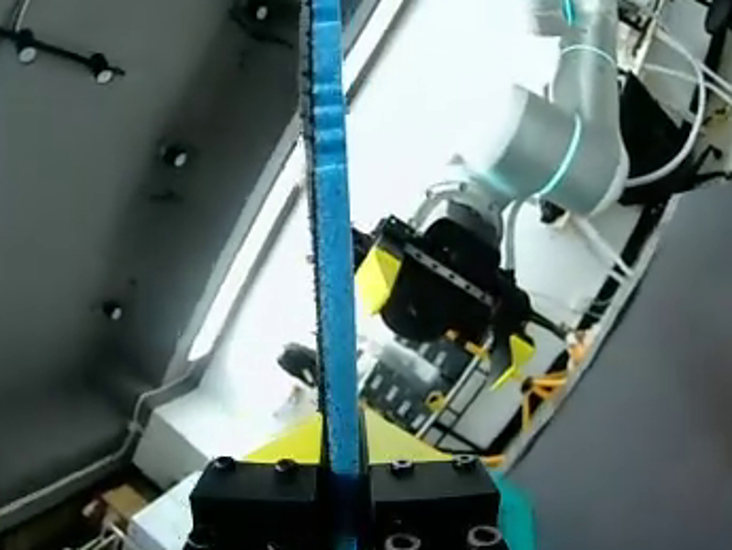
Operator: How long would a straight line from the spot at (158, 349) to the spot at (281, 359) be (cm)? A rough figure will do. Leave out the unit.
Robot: 140
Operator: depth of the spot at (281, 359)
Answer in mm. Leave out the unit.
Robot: 2856
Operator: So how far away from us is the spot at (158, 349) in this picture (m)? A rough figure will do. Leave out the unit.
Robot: 3.52
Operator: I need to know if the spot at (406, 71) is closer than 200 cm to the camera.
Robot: Nope
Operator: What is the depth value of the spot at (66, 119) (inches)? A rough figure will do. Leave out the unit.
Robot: 77
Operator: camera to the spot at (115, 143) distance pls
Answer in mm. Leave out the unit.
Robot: 2443
